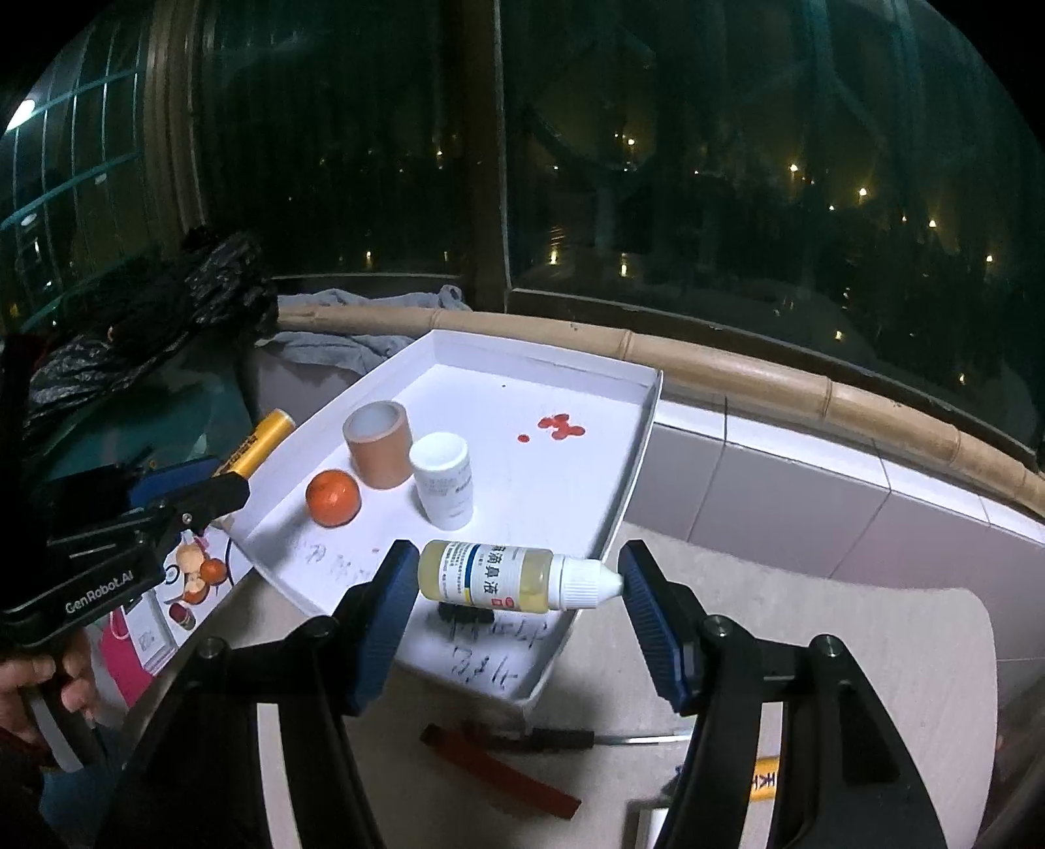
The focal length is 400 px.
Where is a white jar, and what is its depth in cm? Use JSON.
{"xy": [443, 480], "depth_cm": 23.1}
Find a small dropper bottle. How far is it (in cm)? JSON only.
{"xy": [503, 576], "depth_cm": 11.1}
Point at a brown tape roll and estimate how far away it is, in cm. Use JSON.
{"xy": [379, 445], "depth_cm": 27.0}
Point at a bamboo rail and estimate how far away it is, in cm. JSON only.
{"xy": [817, 392], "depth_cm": 29.8}
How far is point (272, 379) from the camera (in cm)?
61.5
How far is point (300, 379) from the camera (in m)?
0.571
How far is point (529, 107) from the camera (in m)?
0.327
